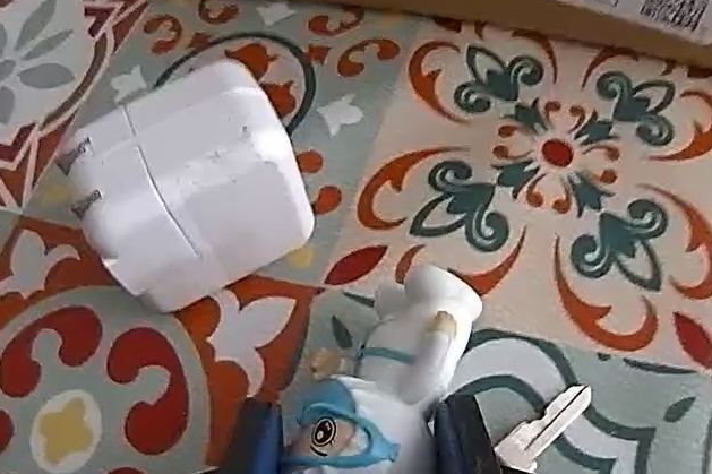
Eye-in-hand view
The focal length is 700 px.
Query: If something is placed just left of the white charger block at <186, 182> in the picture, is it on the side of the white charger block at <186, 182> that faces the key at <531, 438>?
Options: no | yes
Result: no
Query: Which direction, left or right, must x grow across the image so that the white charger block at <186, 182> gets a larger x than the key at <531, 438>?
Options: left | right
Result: left
